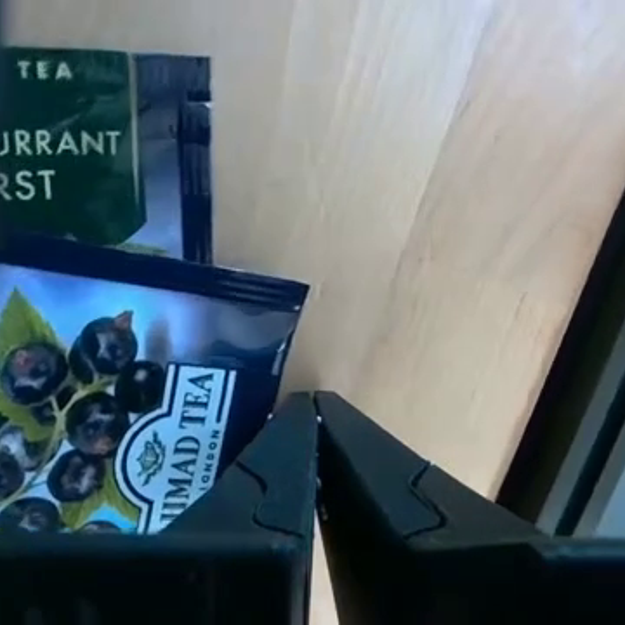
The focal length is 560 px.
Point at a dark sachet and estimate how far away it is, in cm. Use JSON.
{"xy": [99, 158], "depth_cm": 8.7}
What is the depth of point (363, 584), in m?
0.071
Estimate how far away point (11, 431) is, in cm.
9.5
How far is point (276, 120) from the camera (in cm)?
9.1
